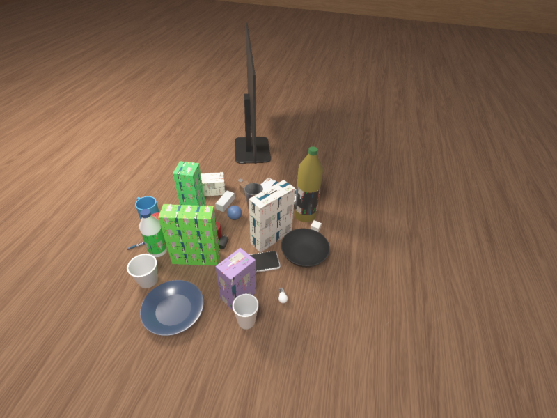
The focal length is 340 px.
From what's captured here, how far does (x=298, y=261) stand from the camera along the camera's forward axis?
117.8cm

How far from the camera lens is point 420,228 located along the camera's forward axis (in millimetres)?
1319

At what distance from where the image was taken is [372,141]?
1765 mm

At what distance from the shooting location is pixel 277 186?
3.723ft

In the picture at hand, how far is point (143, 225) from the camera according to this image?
1082 millimetres

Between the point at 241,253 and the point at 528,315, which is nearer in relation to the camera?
the point at 241,253

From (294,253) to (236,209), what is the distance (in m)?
0.279

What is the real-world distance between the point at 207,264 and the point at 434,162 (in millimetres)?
1194

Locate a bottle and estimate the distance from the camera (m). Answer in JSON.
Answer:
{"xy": [308, 187], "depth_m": 1.200}

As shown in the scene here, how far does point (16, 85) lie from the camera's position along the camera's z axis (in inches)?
82.56

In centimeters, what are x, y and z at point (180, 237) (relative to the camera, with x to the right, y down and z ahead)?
(-30.8, 8.9, 106.0)

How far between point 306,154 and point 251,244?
63.0 centimetres

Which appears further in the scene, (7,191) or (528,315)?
(7,191)

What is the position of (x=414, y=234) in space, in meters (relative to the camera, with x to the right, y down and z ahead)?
(0.524, 0.098, 1.297)

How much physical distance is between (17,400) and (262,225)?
0.784 metres

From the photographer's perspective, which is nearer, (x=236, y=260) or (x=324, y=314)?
(x=236, y=260)

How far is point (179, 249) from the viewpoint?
43.44 inches

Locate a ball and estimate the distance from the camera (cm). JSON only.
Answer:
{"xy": [234, 212], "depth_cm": 128.1}

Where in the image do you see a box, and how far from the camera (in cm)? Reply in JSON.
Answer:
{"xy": [236, 276], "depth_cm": 93.4}

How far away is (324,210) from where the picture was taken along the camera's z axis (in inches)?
54.26
